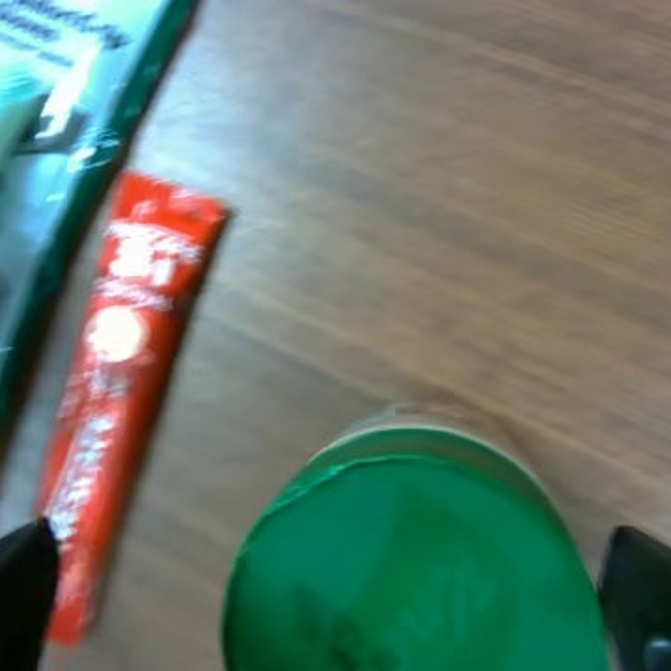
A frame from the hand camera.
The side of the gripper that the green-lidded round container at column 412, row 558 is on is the right.
